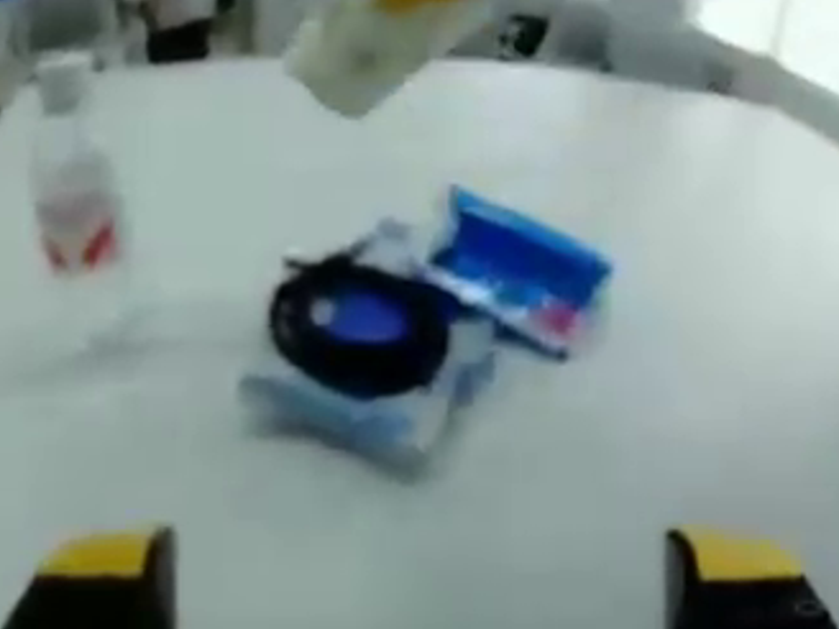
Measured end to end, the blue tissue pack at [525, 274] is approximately 11.7 centimetres.
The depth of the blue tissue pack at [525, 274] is 37.4 centimetres.
